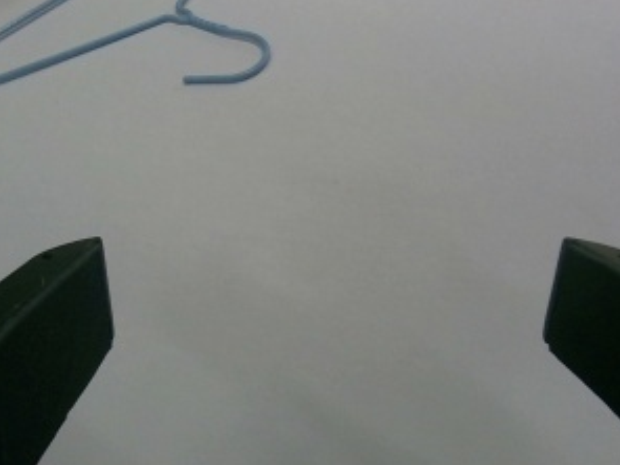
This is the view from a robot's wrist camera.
Operator: Checking: how far is the point at <26, 298> from my camera right now, in inches? Leave out the unit.
Robot: 2.6
Operator: how much further is the point at <9, 53> than the point at <478, 390> from the cam
Give it in inches. Leave out the unit.
Robot: 5.6
Operator: I need to know: is the point at <574, 304> nearer the camera than the point at <99, 378> is?
Robot: yes
Operator: How far does the point at <206, 179> lie from the point of view of this shot, in inches? Leave out the unit.
Robot: 9.4
